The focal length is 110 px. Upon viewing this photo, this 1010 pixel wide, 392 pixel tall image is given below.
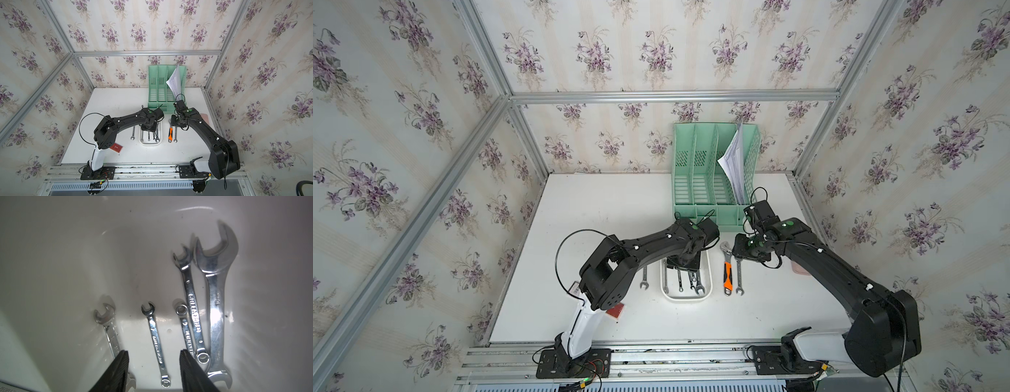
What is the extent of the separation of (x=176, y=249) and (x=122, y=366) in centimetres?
9.7

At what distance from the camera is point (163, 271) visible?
103 mm

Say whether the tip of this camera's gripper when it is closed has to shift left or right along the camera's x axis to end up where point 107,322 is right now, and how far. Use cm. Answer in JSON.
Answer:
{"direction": "left", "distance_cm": 5.4}

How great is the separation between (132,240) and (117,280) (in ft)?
0.126

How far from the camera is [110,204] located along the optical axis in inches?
3.61

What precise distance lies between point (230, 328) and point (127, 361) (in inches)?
4.18

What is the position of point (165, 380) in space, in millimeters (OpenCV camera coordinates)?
(14, 108, 144)

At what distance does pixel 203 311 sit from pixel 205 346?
41mm

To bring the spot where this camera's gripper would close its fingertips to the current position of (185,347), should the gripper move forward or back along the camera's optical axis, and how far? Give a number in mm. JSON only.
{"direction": "forward", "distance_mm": 32}

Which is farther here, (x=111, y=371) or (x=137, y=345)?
(x=137, y=345)

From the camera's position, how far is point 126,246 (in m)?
0.099

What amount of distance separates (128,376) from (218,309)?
135 millimetres

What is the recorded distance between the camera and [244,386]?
0.398 feet

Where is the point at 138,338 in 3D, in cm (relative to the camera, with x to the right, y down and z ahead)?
(-2.0, 5.1, 13.0)

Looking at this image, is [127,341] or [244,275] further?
[127,341]

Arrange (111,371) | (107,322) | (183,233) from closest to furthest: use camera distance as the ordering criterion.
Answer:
1. (111,371)
2. (183,233)
3. (107,322)

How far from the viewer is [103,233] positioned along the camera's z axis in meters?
0.099

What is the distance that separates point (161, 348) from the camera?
13.1cm

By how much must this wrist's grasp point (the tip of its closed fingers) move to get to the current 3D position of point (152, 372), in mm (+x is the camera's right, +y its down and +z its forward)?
(-3, 47, 48)

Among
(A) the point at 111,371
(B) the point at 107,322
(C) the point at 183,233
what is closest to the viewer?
(A) the point at 111,371

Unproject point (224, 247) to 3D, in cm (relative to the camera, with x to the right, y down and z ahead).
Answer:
(5.8, -3.5, 9.1)

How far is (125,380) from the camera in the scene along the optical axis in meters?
0.086

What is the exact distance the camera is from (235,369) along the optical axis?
127 mm

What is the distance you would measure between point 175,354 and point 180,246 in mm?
114

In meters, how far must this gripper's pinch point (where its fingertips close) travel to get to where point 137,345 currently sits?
0.045

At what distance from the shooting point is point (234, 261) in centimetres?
9.3
